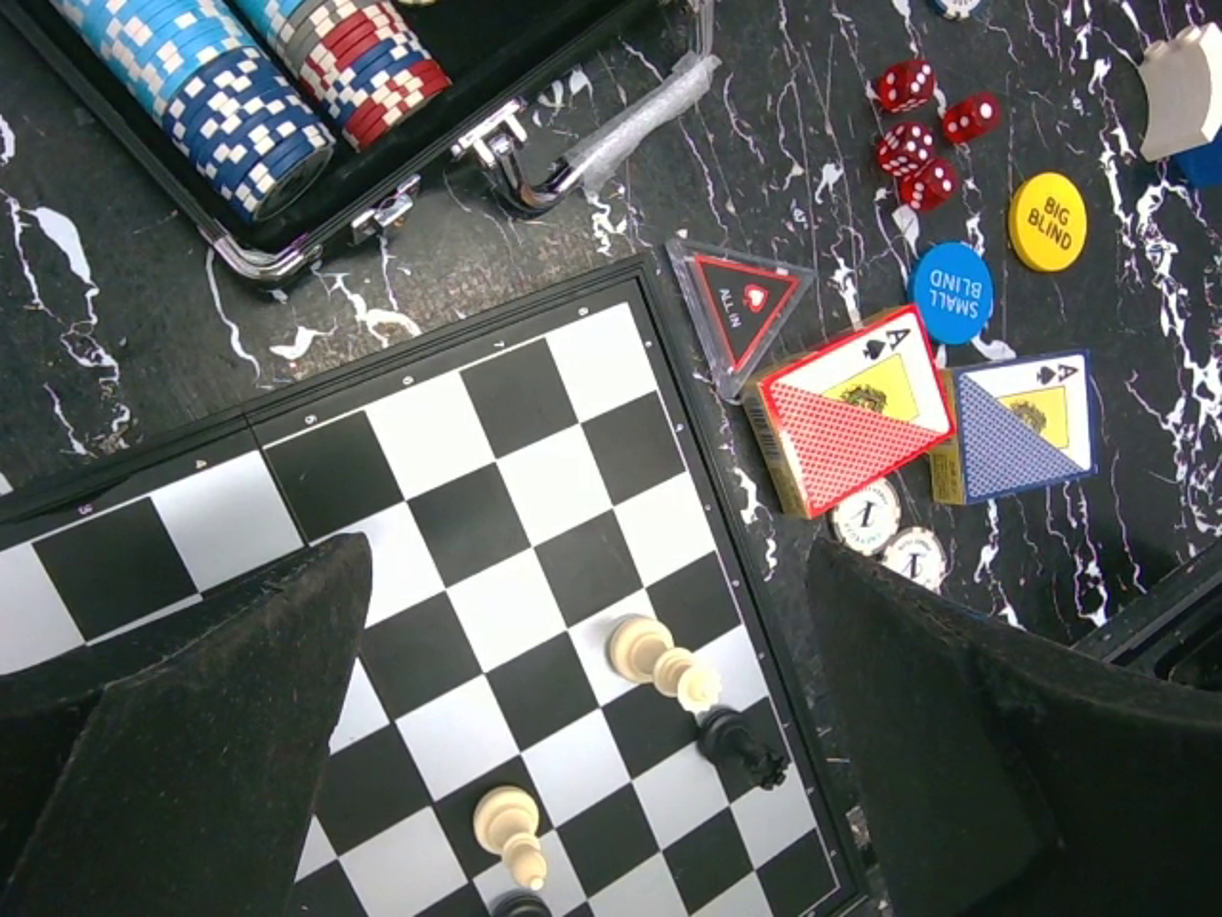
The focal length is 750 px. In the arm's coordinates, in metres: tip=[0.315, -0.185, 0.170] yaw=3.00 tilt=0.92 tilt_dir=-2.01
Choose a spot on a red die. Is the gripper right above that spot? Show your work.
Red die: at (905, 86)
Where the gripper would land: (461, 509)
Error right in the image ≈ 0.199 m
Error up in the image ≈ 0.189 m
Image right, in the arm's axes = (cos(yaw), sin(yaw)) = (cos(3.00), sin(3.00)) = (-0.990, 0.141)
Image up, in the arm's axes = (-sin(yaw), cos(yaw)) = (-0.141, -0.990)
Move = error right × image right + error up × image up = 0.199 × (-0.990, 0.141) + 0.189 × (-0.141, -0.990) = (-0.224, -0.159) m
New position = tip + move = (0.315, -0.185) + (-0.224, -0.159) = (0.091, -0.344) m
Length of the move = √((-0.224)² + (-0.159)²) = 0.275 m
Lined up (within 0.02 m)? 0.275 ≥ 0.02, so no
